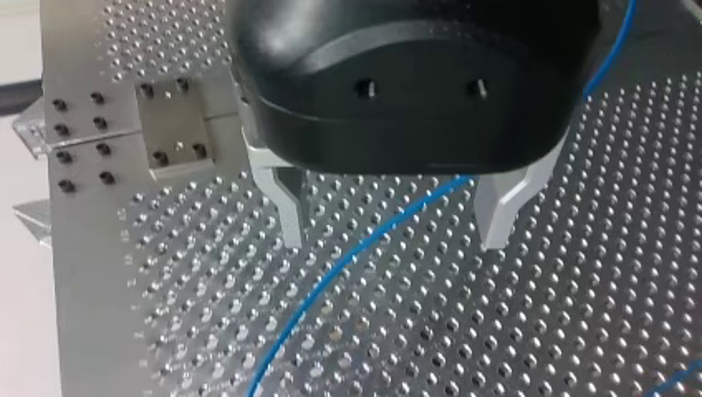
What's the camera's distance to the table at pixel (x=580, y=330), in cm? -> 36.1
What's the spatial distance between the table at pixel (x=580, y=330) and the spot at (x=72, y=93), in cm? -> 45.5
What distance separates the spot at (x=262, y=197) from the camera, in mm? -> 399
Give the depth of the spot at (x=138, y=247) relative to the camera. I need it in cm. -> 36.6
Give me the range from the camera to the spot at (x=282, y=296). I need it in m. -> 0.355
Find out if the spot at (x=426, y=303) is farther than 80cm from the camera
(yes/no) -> no
